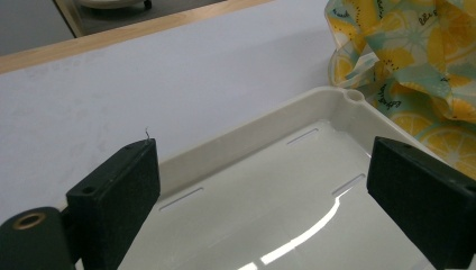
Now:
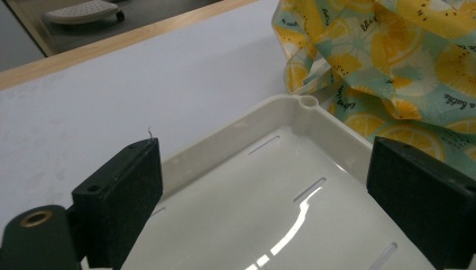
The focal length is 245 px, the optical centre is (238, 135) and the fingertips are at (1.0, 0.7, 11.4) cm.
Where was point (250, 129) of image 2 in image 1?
[287, 121]
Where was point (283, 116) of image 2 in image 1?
[324, 109]
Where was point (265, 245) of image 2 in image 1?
[291, 234]
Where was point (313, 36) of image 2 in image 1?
[365, 28]
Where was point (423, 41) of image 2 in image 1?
out of view
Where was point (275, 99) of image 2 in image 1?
[318, 91]
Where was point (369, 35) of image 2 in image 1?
[427, 29]
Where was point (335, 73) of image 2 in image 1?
[381, 69]
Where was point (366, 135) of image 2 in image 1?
[412, 135]
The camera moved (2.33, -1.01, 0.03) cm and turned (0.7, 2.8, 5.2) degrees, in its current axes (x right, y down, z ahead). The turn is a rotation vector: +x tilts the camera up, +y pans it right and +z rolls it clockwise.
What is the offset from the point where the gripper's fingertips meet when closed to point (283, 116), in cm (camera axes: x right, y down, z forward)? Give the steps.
Match in image 1: (324, 109)
Lens distortion: small
Without the rotation = (324, 109) rotated by (-0.7, -2.8, -5.2) degrees = (308, 105)
Shift in x = 308 - 283 = 25 px
Pixels from centre = 308 - 238 = 70 px
Depth = (focal length * move right - pixels from centre * move ahead) / shift = (245 * 2.33 - 70 * 0.03) / 25 = (570.85 - 2.1) / 25 = 568.75 / 25 = 22.8 cm
Right of the camera = (x - centre x) * depth / focal length = (283 - 238) * 22.8 / 245 = 4.2 cm
Down from the camera = (y - centre y) * depth / focal length = (116 - 135) * 22.8 / 245 = -1.8 cm
From the fingertips = (right, down, depth) - fingertips = (4.2, -1.8, 22.8) - (1.0, 0.7, 11.4) = (3.2, -2.5, 11.4) cm
Between the fingers? no
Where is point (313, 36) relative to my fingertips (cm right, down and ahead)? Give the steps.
Match in image 1: (365, 28)
Lens distortion: small
Without the rotation = (365, 28) rotated by (-0.7, -2.8, -5.2) degrees = (340, 24)
Shift in x = 340 - 313 = 27 px
Pixels from centre = 340 - 238 = 102 px
Depth = (focal length * move right - pixels from centre * move ahead) / shift = (245 * 2.33 - 102 * 0.03) / 27 = (570.85 - 3.06) / 27 = 567.79 / 27 = 21.0 cm
Right of the camera = (x - centre x) * depth / focal length = (313 - 238) * 21.0 / 245 = 6.4 cm
Down from the camera = (y - centre y) * depth / focal length = (36 - 135) * 21.0 / 245 = -8.5 cm
From the fingertips = (right, down, depth) - fingertips = (6.4, -8.5, 21.0) - (1.0, 0.7, 11.4) = (5.4, -9.2, 9.6) cm
Between the fingers? no
